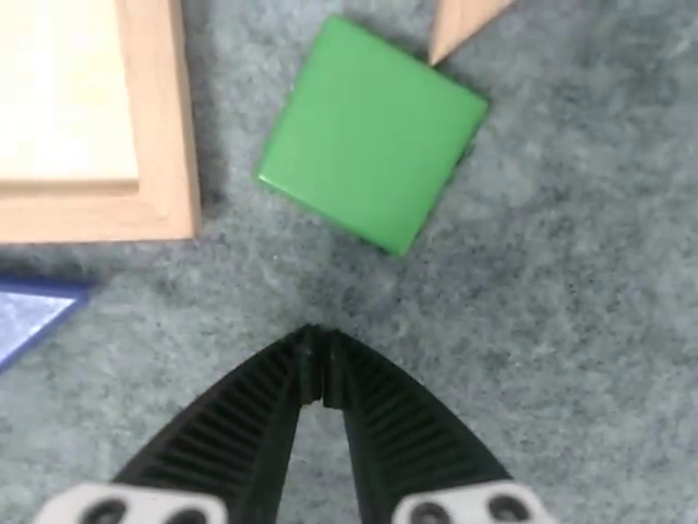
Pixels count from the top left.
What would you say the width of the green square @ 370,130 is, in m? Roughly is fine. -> approximately 0.03 m
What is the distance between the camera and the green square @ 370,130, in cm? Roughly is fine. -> approximately 10 cm
